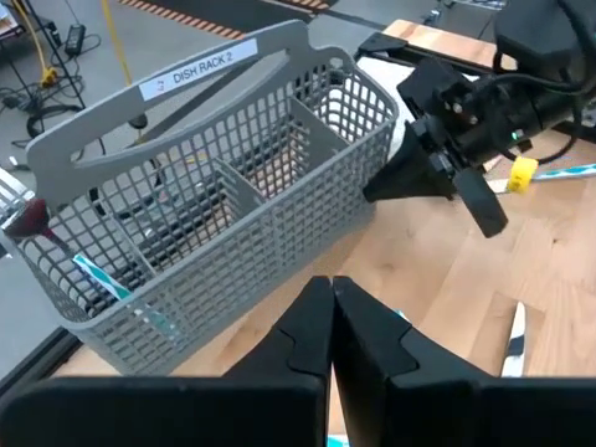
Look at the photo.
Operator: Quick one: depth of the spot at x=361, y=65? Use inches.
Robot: The camera is 22.9 in from the spot at x=361, y=65.
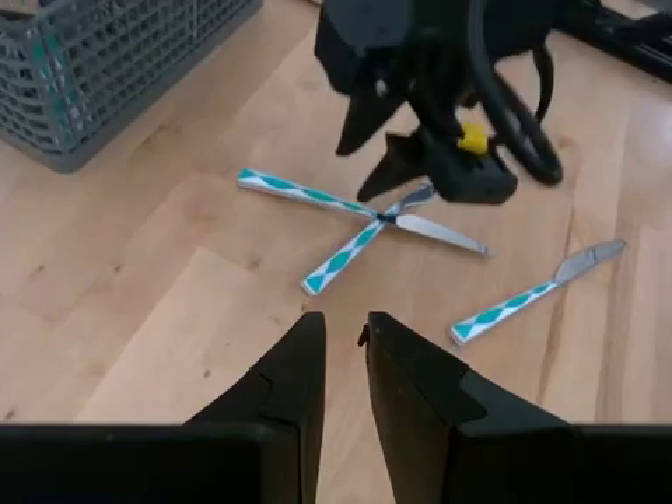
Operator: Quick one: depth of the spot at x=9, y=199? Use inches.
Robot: The camera is 12.7 in from the spot at x=9, y=199.
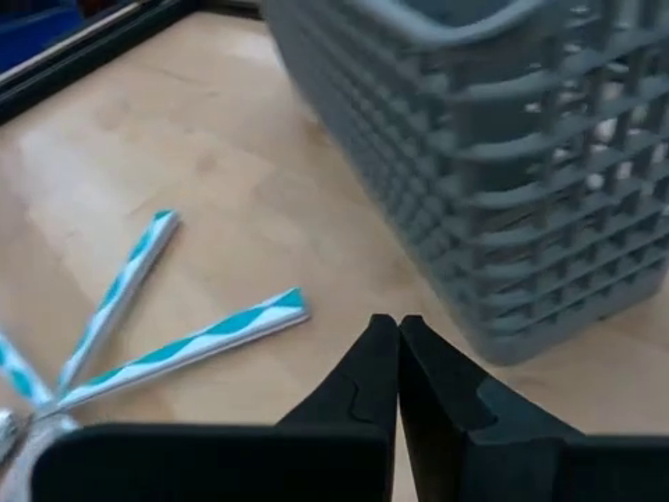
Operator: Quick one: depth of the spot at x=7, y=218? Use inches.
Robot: The camera is 15.0 in from the spot at x=7, y=218.
